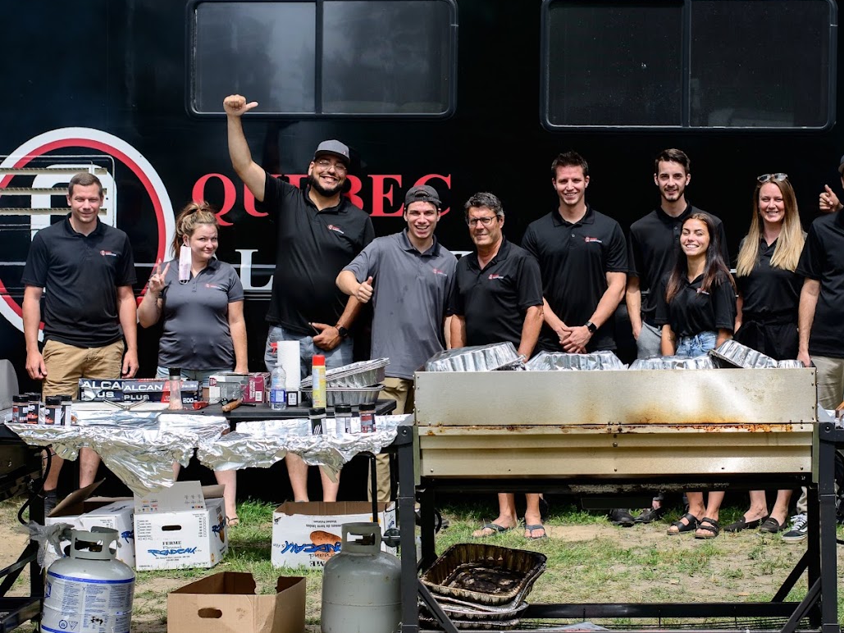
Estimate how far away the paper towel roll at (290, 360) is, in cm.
566.0
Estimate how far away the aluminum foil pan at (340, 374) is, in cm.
567.6
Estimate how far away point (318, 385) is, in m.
5.395
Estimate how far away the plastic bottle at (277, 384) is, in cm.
550.4
